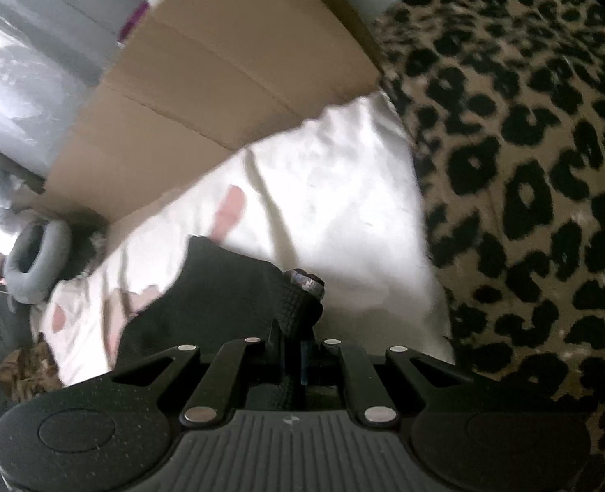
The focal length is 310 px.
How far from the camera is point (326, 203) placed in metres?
0.238

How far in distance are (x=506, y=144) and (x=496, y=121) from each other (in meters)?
0.012

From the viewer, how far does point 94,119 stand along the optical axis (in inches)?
13.56

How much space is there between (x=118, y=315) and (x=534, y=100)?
52.1 centimetres

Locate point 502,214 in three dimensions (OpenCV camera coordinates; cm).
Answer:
(7.3, -1.2, 9.4)

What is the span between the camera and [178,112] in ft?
1.035

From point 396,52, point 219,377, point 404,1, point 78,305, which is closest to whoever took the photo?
point 219,377

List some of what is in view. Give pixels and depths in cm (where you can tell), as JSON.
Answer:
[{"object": "grey neck pillow", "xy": [35, 258], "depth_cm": 61.1}, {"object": "cardboard box", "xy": [198, 82], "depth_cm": 26.7}, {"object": "leopard-print blanket", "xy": [535, 160], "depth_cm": 8.8}, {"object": "small patterned tag", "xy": [307, 281]}]

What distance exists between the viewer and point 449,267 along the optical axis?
10.9 cm

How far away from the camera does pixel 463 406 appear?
0.182 ft

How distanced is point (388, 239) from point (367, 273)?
26 millimetres

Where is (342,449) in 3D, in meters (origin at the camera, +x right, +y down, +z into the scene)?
(0.008, 0.037, 0.047)

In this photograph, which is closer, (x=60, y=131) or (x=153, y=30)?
(x=153, y=30)

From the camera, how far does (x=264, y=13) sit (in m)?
0.190

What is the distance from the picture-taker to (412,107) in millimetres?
133

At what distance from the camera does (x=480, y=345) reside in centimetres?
10.9

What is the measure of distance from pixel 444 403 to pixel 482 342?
0.067m

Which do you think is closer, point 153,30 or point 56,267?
point 153,30
